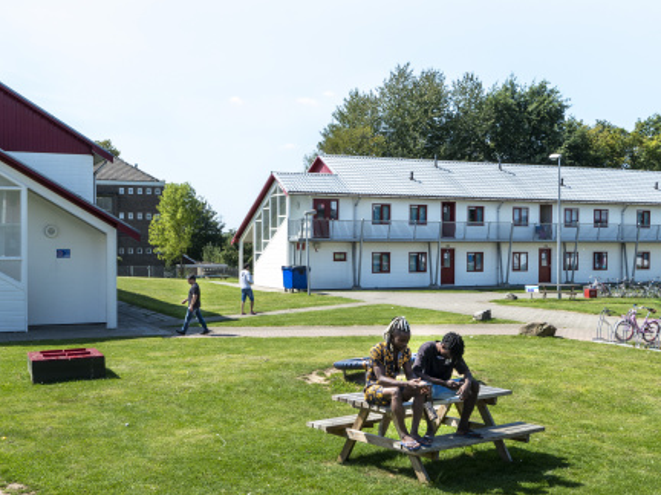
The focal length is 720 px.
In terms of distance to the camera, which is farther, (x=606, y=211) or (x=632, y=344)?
(x=606, y=211)

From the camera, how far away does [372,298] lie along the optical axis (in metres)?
33.4

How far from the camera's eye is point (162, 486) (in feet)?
21.2

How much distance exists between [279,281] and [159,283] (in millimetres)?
7003

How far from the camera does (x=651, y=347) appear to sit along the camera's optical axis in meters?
17.4

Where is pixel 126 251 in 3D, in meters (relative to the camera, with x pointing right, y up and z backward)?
(-21.17, -0.40, -73.06)

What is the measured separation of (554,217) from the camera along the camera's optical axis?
48530 millimetres

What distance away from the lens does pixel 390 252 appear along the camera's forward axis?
4317 centimetres

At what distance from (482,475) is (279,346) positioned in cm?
926

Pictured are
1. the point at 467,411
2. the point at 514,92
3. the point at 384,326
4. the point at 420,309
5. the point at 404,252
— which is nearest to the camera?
the point at 467,411

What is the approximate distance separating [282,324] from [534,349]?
7953mm

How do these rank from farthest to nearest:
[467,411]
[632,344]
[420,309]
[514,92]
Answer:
1. [514,92]
2. [420,309]
3. [632,344]
4. [467,411]

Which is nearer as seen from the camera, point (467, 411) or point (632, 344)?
point (467, 411)

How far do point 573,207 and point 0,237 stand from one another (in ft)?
129

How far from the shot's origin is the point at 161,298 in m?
30.5

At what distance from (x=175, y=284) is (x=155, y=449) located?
3359 centimetres

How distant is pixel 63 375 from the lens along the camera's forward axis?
1147 centimetres

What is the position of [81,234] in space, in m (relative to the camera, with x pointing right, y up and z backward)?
(-7.18, 0.38, -20.28)

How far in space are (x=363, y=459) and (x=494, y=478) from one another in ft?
4.38

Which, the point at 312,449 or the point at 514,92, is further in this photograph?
the point at 514,92

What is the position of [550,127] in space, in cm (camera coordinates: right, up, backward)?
(1983, 1088, -6787)

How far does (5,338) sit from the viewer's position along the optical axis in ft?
55.7

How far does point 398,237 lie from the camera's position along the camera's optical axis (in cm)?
4260
